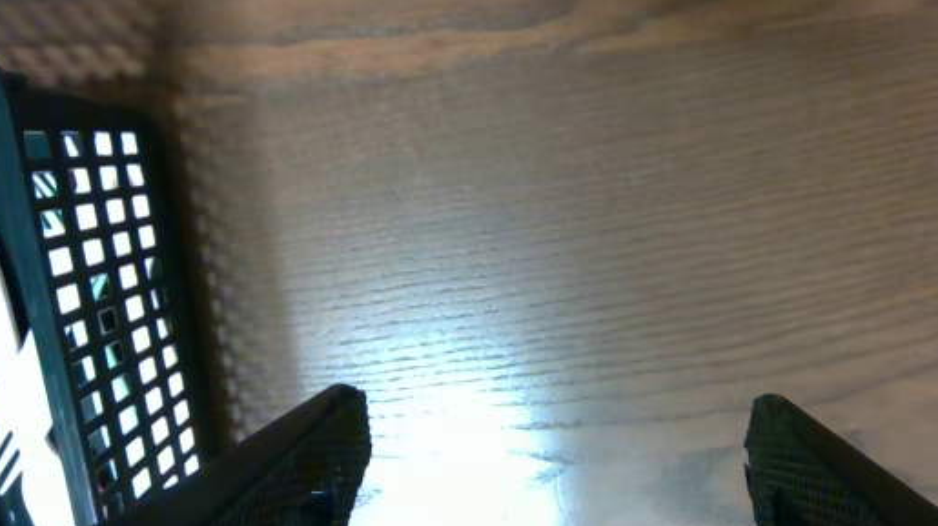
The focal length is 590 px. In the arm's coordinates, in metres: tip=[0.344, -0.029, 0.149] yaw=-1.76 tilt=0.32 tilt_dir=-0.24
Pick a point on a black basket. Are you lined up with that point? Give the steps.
Black basket: at (75, 210)
Where the gripper would land: (549, 261)
Error right in the picture ≈ -0.157 m
Error up in the picture ≈ 0.027 m
Picture right, in the arm's axes = (cos(yaw), sin(yaw)) = (cos(-1.76), sin(-1.76)) = (-0.188, -0.982)
Picture up, in the arm's axes = (-sin(yaw), cos(yaw)) = (0.982, -0.188)
Move = error right * picture right + error up * picture up = -0.157 * (-0.188, -0.982) + 0.027 * (0.982, -0.188) = (0.056, 0.149) m
Goal = tip + move = (0.344, -0.029) + (0.056, 0.149) = (0.400, 0.120) m
Length of the move = sqrt(0.056^2 + 0.149^2) = 0.159 m
Lined up (within 0.02 m)? 0.159 >= 0.02, so no
